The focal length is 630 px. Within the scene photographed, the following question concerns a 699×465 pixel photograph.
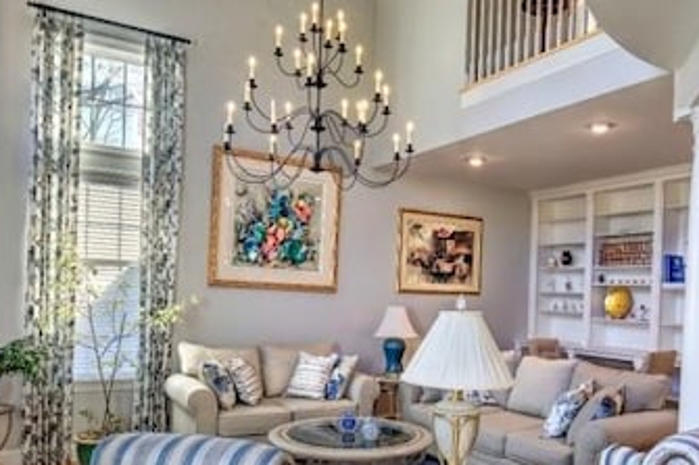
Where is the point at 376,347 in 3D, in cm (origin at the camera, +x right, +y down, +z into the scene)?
(30, 121, 645)

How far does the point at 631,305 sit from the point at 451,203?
2188 millimetres

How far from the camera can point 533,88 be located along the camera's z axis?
446cm

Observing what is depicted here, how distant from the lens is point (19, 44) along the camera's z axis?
5.07 meters

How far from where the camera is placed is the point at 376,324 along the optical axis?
647 cm

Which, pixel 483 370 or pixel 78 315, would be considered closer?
pixel 483 370

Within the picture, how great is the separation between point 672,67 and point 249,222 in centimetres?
370

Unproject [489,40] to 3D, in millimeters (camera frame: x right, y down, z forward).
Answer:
(1126, -1501, 5067)

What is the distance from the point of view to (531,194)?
293 inches

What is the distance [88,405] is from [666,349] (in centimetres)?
522

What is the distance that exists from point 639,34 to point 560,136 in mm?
2044

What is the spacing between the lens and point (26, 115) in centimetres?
505

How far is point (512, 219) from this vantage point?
7.38 m

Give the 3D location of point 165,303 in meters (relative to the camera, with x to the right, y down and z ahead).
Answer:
(-1.47, 0.60, 5.23)

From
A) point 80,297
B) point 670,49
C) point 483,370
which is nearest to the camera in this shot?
point 483,370

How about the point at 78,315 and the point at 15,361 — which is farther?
the point at 78,315

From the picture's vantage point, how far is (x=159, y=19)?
18.3ft

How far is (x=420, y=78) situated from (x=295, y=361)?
109 inches

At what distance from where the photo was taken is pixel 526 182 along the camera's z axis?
687 centimetres

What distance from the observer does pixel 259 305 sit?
5.83 m

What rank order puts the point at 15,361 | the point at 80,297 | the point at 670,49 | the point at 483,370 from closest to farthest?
the point at 483,370 < the point at 670,49 < the point at 15,361 < the point at 80,297

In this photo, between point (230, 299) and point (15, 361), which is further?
point (230, 299)

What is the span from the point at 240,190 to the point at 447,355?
3.82 m
